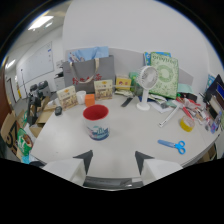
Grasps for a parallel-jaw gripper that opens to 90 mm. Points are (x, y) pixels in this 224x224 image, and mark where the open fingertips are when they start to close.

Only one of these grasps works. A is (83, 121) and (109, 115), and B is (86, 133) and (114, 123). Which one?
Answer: A

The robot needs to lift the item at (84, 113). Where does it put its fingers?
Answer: [[83, 121], [110, 116]]

